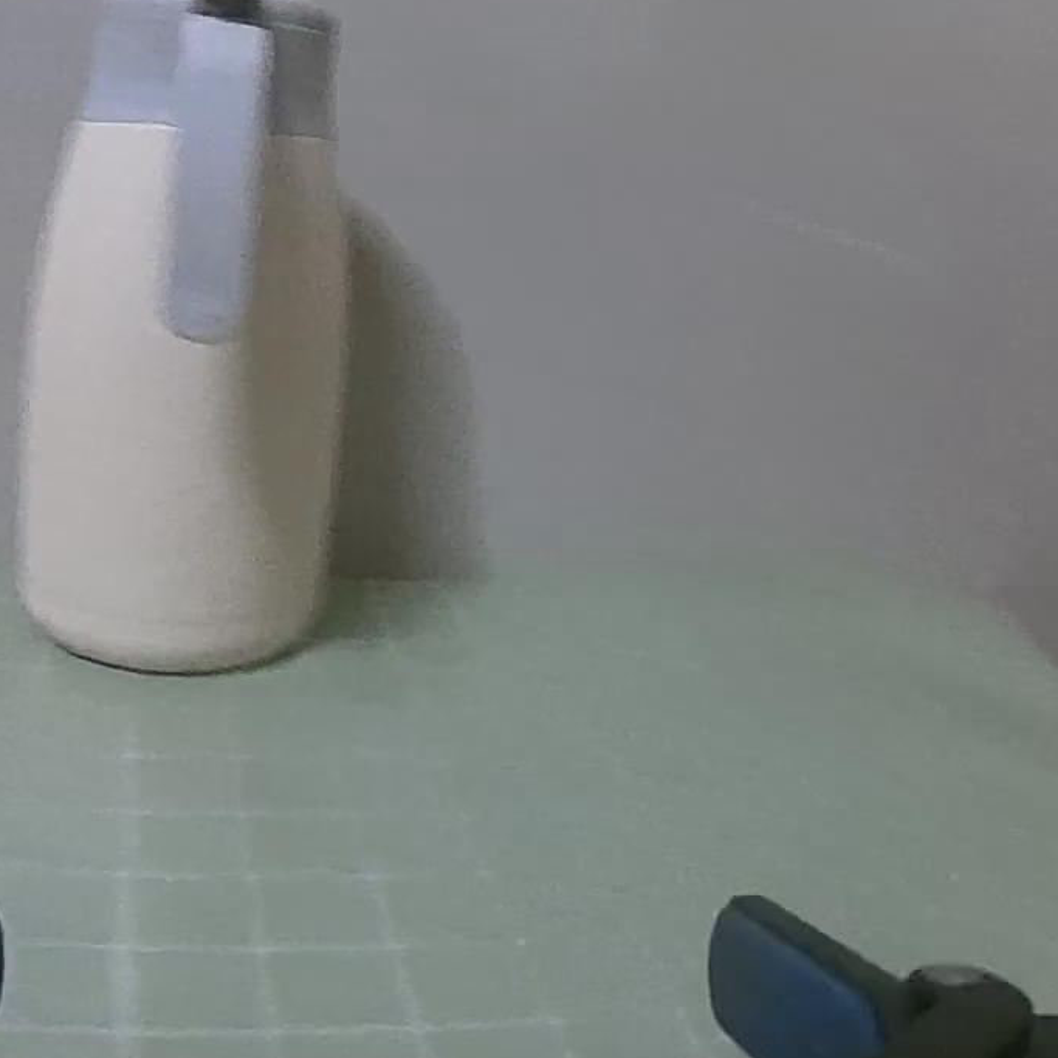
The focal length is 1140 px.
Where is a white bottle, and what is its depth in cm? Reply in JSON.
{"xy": [186, 312], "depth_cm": 34.2}
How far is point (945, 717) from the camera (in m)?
0.49
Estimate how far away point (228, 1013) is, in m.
0.28
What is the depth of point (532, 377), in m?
0.55
